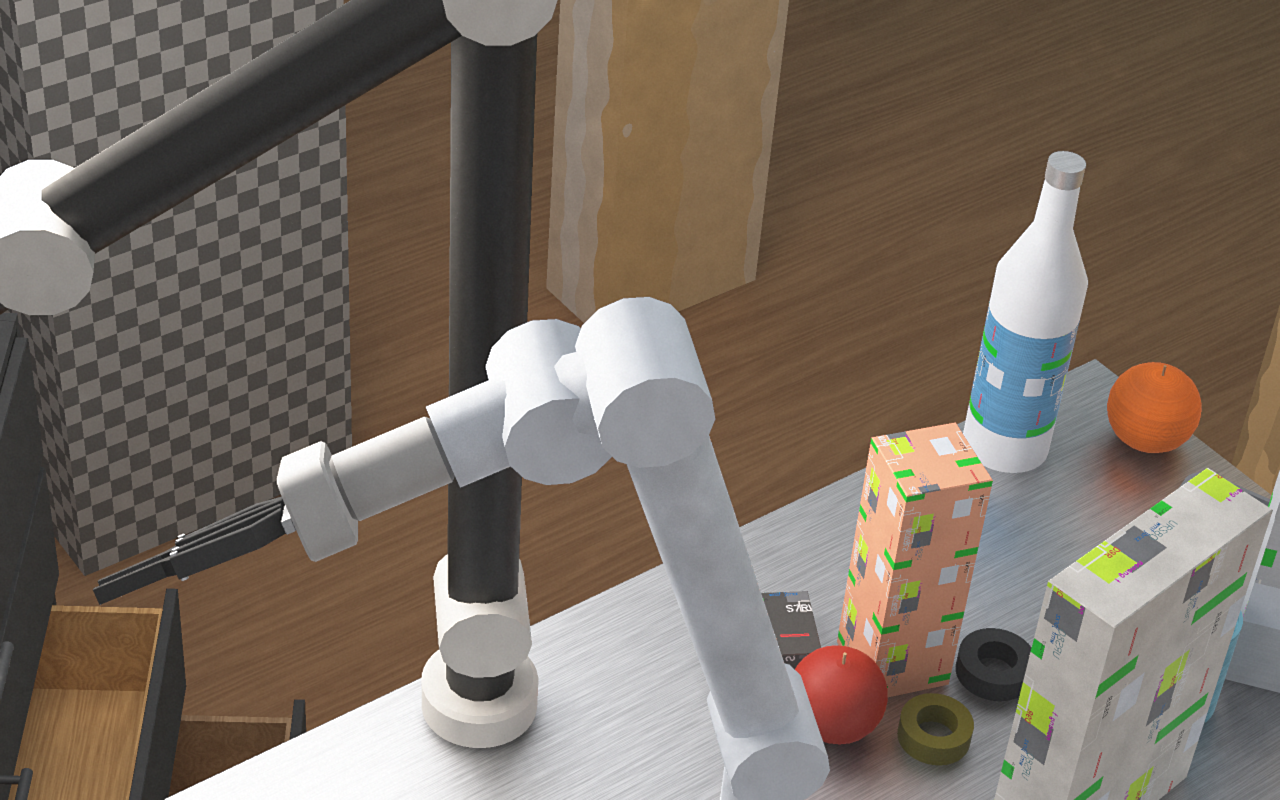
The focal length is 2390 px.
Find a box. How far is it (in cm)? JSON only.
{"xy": [914, 554], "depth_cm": 175.8}
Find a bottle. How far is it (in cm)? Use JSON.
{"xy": [1030, 330], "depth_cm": 196.9}
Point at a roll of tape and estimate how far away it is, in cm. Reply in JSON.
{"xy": [929, 743], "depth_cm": 180.2}
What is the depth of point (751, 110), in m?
3.502
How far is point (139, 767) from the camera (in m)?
2.291
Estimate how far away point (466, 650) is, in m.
1.730
